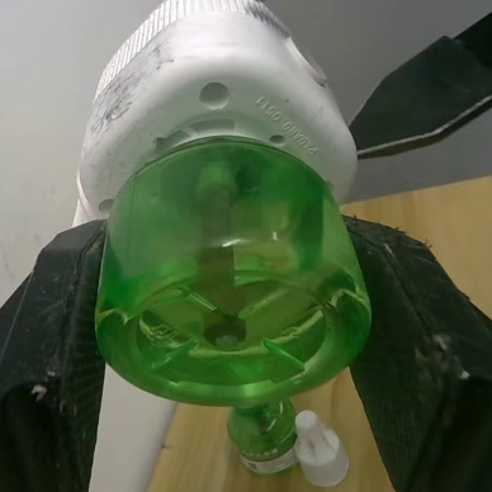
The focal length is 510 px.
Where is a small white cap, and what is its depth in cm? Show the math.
Pixel: (322, 455)
Endpoints: (296, 457), (338, 440)
Size in pixels = √((338 − 296)² + (457 − 440)²) = 45 px
Actual size ≈ 2.5 cm
Distance = focal length × actual size ÷ size in pixels = 510 × 2.5 ÷ 45 = 28.3 cm
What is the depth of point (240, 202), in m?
0.07
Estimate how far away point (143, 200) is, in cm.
7.9
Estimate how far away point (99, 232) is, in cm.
8.4
